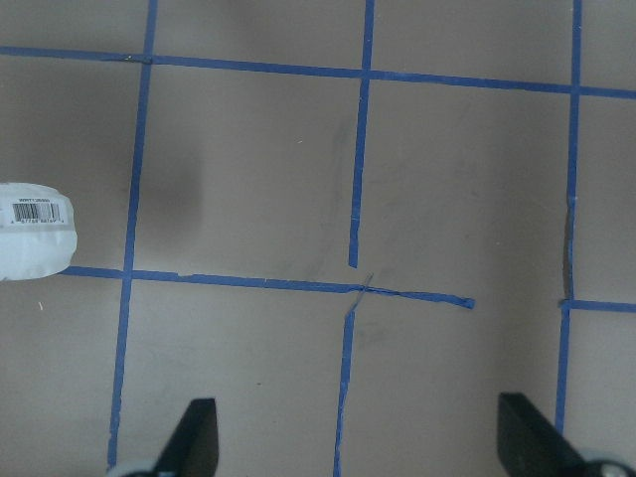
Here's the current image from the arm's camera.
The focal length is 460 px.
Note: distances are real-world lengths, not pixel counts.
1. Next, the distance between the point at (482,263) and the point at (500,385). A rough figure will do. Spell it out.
One hundred thirty-five millimetres.
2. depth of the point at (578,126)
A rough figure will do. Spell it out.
Five hundred fifteen millimetres.
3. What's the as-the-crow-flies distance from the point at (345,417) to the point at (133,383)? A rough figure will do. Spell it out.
Two hundred thirty-four millimetres.
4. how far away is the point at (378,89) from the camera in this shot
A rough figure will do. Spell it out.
Five hundred thirteen millimetres.
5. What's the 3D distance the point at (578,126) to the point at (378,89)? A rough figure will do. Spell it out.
Two hundred twenty-eight millimetres.
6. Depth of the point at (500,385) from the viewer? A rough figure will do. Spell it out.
Five hundred seven millimetres.
